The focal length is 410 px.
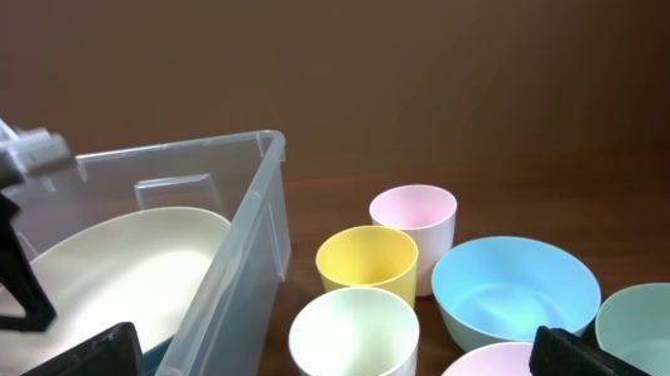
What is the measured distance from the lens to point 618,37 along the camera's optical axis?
515 mm

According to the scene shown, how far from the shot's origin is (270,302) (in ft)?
1.23

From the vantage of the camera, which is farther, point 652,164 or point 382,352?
point 652,164

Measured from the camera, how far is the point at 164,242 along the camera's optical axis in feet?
1.44

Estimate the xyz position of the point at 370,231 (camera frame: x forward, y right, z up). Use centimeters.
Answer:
(33.2, 2.9, -3.5)

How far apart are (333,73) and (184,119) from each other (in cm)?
23.2

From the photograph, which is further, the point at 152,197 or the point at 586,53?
the point at 586,53

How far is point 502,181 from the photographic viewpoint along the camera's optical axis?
0.54 m

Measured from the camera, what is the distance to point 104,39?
22.29 inches

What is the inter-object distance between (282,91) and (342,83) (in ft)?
0.28

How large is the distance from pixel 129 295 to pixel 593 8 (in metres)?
0.62

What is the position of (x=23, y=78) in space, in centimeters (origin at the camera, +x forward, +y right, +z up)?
(60.1, -44.9, 15.7)

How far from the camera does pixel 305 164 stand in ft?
2.08

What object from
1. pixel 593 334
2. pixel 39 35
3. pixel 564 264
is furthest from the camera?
pixel 39 35

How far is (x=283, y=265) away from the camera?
1.405ft

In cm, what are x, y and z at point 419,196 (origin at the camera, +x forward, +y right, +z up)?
(38.1, 7.9, -0.8)

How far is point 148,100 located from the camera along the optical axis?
60.2 centimetres

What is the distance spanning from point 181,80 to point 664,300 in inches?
23.26

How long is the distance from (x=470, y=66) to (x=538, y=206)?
207 mm

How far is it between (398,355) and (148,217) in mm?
313

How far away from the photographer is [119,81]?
592 millimetres

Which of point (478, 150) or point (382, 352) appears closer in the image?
point (382, 352)

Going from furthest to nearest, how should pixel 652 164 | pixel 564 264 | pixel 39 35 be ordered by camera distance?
1. pixel 39 35
2. pixel 652 164
3. pixel 564 264
